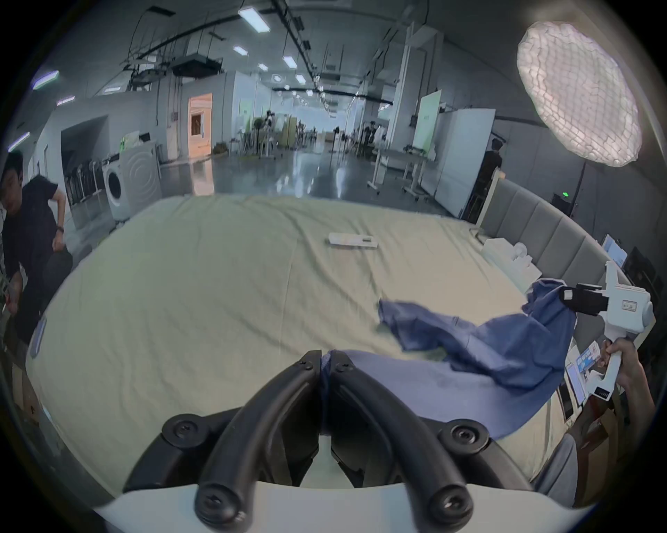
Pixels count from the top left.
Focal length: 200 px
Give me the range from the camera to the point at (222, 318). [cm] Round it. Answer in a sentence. Along the camera's viewing axis, the point at (222, 318) is 34 centimetres out.
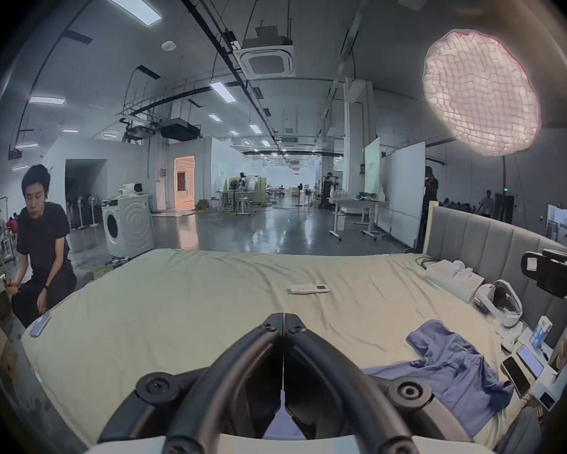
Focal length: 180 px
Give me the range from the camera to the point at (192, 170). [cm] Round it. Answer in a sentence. Along the camera's viewing axis, the point at (192, 170) is 673 centimetres out.
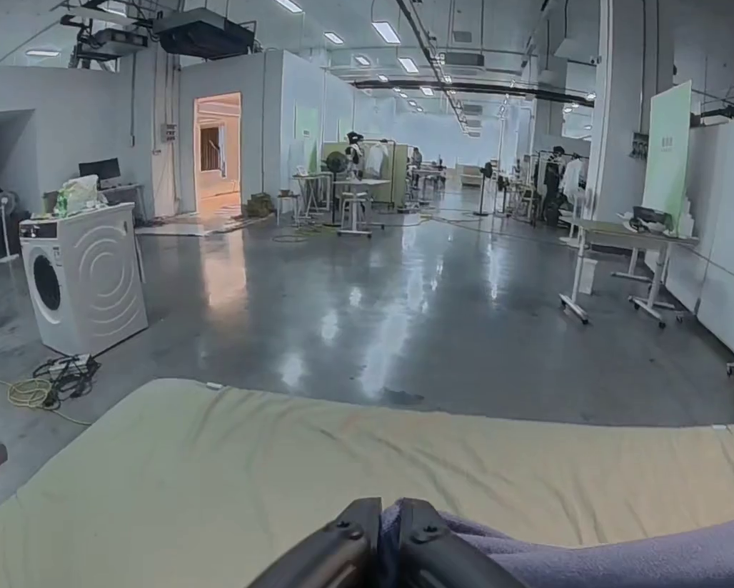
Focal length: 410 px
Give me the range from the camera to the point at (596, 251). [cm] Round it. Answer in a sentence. Along the camera's viewing axis, the point at (596, 251) is 506 centimetres out.
